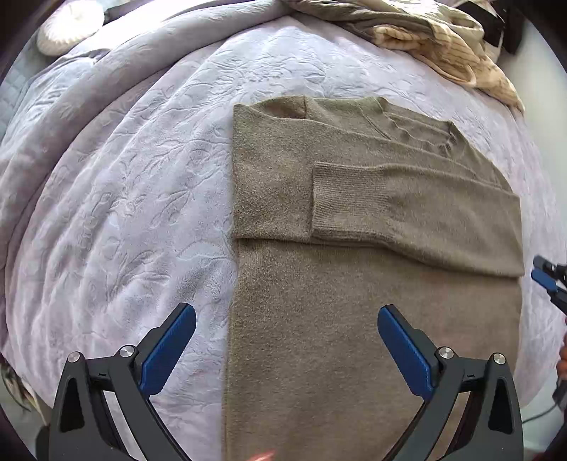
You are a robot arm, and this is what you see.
[INFO] lens-to-spot at (449, 143) distance (centimeters): 23.0
[INFO] more distant of the spot at (228, 113) / the spot at (360, 227): spot at (228, 113)
[INFO] the spot at (266, 309) z distance from camera (centimeters): 17.4
[INFO] foreground pick, the spot at (351, 149) vs the spot at (313, 316): spot at (313, 316)
